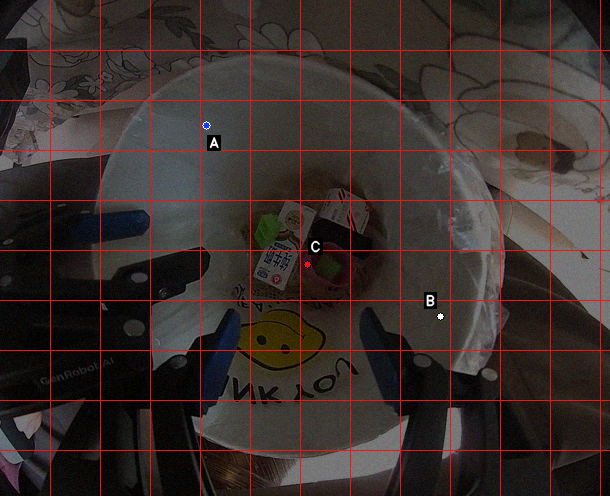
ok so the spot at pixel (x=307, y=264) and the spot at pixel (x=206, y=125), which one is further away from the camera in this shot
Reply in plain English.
For the spot at pixel (x=307, y=264) versus the spot at pixel (x=206, y=125), the deeper object is the spot at pixel (x=307, y=264).
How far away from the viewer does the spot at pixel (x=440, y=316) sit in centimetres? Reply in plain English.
The distance from the camera to the spot at pixel (x=440, y=316) is 11 cm.
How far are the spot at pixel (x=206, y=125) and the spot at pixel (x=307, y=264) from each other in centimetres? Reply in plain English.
The spot at pixel (x=307, y=264) lies at a distance from the spot at pixel (x=206, y=125) of about 22 cm.
